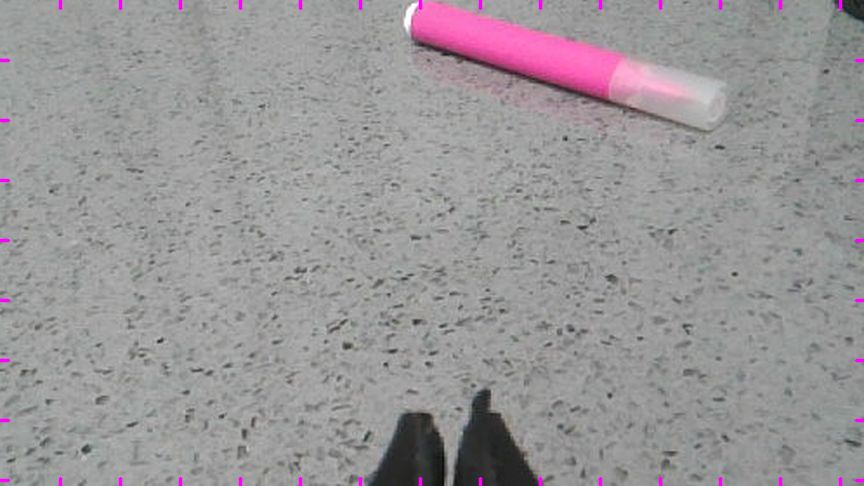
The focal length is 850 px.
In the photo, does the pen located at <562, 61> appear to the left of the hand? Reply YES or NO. NO
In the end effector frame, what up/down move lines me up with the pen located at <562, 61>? up: 0.9 inches
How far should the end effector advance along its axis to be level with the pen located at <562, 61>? approximately 7.6 inches
